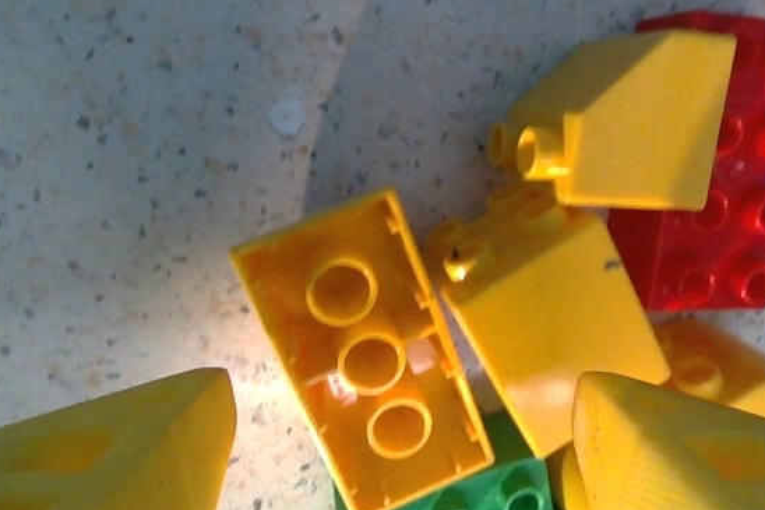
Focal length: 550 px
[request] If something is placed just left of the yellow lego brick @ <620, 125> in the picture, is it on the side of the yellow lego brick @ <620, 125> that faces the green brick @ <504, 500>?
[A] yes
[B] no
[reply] [A]
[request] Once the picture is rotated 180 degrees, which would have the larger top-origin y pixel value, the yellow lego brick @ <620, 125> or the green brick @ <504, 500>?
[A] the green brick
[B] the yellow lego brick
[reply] [B]
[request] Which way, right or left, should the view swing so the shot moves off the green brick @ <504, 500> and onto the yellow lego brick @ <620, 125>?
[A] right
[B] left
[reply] [A]
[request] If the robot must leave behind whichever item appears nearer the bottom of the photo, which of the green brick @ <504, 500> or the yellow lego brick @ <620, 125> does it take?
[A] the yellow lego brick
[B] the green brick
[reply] [A]
